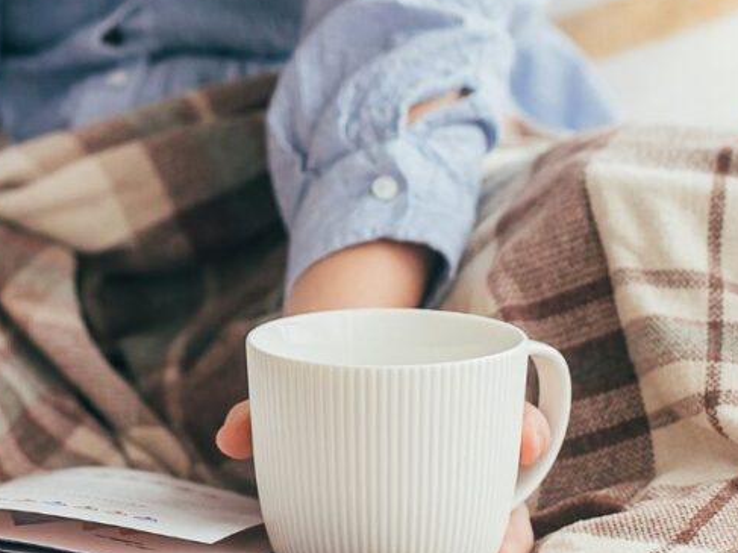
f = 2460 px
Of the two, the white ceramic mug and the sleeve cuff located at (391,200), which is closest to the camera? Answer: the white ceramic mug
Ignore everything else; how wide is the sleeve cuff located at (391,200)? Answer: around 8.2 centimetres
